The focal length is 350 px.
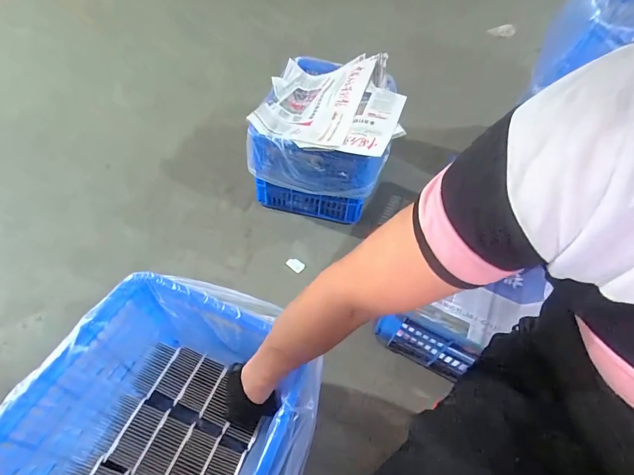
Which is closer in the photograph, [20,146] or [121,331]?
[121,331]

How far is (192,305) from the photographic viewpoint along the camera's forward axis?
60.1cm

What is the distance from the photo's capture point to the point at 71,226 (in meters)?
0.853

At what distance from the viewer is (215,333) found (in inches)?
24.23

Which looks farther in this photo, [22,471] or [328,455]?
[328,455]

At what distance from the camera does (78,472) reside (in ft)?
1.916

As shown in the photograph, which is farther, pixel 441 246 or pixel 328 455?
pixel 328 455

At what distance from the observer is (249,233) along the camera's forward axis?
1086mm

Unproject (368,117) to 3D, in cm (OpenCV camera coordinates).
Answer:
(13.6, -31.7, 92.3)

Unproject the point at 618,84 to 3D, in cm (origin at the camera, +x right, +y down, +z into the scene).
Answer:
(15.1, -7.6, 17.5)

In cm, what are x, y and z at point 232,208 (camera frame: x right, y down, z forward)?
(-27.0, -9.3, 111.6)

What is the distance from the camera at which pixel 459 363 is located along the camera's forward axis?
73.7cm

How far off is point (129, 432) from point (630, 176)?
2.495ft

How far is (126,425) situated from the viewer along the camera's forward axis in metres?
0.628

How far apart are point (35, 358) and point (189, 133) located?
817 mm

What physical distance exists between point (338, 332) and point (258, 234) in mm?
695

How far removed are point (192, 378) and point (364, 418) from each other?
362 mm

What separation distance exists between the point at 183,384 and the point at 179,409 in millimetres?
45

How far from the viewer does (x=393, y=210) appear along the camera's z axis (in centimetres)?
112.6

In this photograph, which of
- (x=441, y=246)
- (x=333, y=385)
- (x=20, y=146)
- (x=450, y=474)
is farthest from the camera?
(x=20, y=146)

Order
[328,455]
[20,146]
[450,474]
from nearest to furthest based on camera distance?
[450,474], [328,455], [20,146]

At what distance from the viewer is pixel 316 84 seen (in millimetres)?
1139

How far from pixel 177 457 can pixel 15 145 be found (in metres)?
0.835
